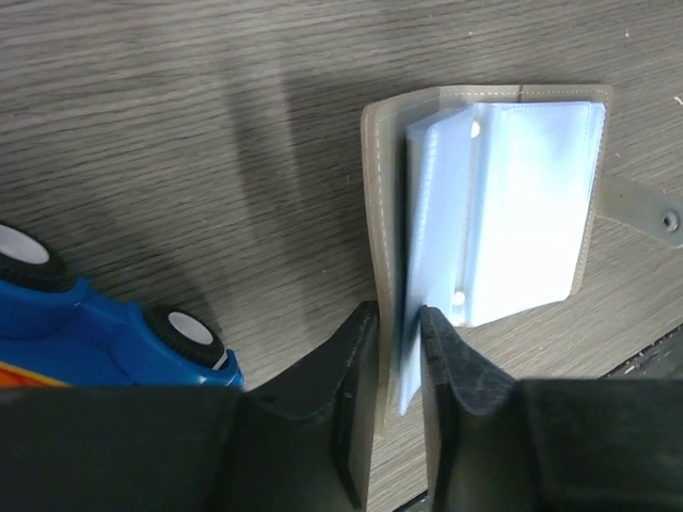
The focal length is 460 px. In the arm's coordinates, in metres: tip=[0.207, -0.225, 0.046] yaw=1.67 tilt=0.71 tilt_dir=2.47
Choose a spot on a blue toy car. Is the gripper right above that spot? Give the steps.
Blue toy car: at (42, 333)
Going straight down, the gripper lands at: (395, 314)
Offset right in the picture ≈ -0.090 m
Offset up in the picture ≈ 0.016 m, ignoring height (the point only appears below the landing spot because of the viewpoint)
Picture right, in the arm's axes = (cos(yaw), sin(yaw)) = (cos(1.67), sin(1.67)) = (-0.099, 0.995)
Picture up, in the arm's axes = (-sin(yaw), cos(yaw)) = (-0.995, -0.099)
Move = offset right × picture right + offset up × picture up = -0.090 × (-0.099, 0.995) + 0.016 × (-0.995, -0.099) = (-0.007, -0.091) m
Target = tip + move = (0.207, -0.225) + (-0.007, -0.091) = (0.200, -0.316) m
Length of the move = √((-0.007)² + (-0.091)²) = 0.091 m
Lined up (within 0.02 m)? 0.091 ≥ 0.02, so no
